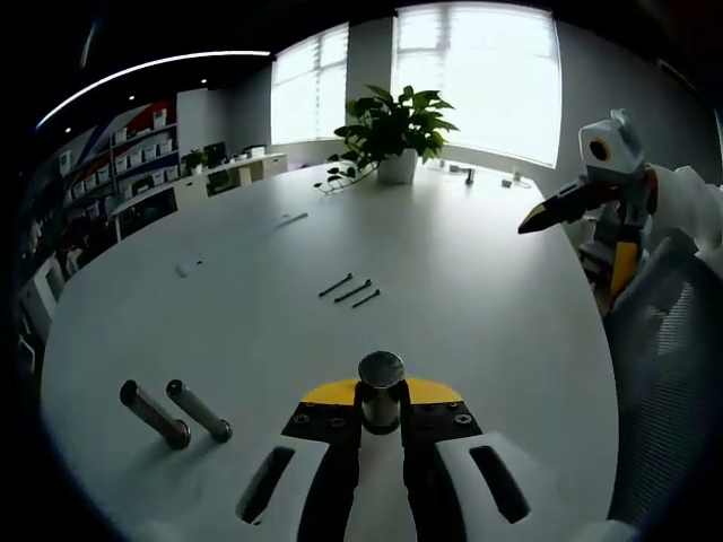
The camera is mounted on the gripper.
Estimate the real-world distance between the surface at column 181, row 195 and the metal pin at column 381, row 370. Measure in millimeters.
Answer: ~2869 millimeters.
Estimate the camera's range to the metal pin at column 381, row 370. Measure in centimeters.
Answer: ~9.9 centimeters.
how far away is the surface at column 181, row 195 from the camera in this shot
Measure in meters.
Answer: ~1.825 meters.
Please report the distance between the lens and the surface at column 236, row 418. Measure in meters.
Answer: ~0.133 meters.
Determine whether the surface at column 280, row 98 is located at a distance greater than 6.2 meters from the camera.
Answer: No.
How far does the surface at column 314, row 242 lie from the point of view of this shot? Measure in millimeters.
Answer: ~377 millimeters.
